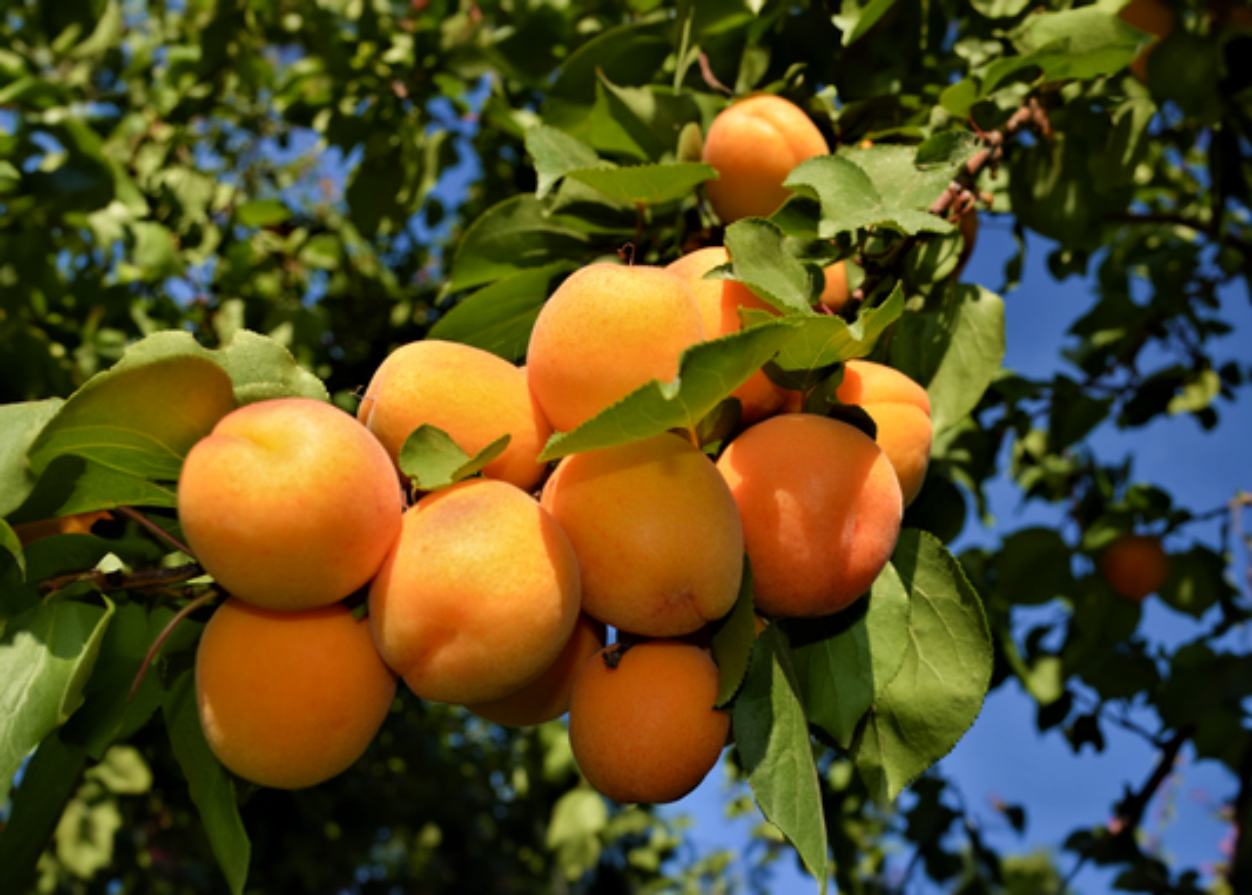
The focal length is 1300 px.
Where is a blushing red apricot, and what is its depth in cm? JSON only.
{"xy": [475, 593], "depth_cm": 26.6}
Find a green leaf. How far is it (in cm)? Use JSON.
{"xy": [926, 673], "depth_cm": 31.6}
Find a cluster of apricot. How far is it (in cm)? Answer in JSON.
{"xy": [532, 541], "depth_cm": 27.0}
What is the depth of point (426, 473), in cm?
27.5
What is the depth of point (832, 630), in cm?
31.7
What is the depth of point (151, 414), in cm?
27.3
